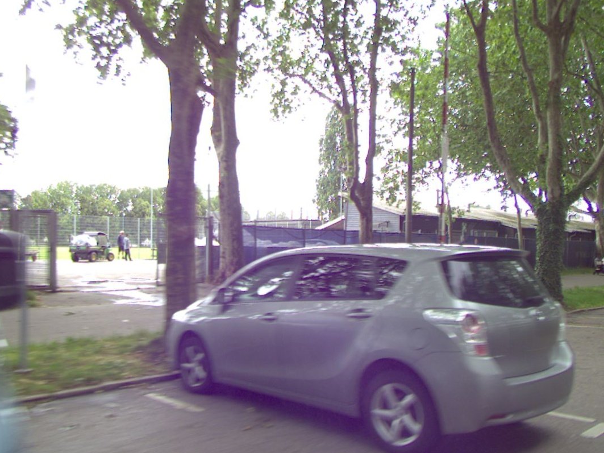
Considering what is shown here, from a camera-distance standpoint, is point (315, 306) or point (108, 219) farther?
point (108, 219)

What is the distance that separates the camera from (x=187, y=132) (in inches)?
312

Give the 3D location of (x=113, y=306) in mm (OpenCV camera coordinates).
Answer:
(-4347, 1755, 12494)

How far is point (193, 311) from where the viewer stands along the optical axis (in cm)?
635

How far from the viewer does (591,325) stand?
13.4 m

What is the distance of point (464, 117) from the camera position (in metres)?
33.2

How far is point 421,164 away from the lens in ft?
88.7

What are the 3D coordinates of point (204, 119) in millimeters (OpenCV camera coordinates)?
(-1397, -1458, 7950)

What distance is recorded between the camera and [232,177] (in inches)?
701

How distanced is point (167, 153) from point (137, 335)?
113 inches

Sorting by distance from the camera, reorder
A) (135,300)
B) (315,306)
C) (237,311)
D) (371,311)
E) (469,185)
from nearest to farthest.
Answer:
(371,311), (315,306), (237,311), (135,300), (469,185)

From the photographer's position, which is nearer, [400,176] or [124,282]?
[124,282]

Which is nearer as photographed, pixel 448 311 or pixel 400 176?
pixel 448 311

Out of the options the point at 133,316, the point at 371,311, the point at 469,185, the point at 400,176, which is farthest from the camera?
the point at 400,176

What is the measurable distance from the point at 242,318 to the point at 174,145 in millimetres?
3202

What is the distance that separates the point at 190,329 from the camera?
258 inches

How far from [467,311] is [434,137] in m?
29.2

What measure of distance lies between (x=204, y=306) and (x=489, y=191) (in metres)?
26.2

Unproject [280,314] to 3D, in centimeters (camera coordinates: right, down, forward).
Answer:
(-22, 80, 537)

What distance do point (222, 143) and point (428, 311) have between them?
47.9ft

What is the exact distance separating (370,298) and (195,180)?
165 inches

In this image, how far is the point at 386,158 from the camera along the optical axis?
29.8m

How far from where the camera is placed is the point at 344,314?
189 inches
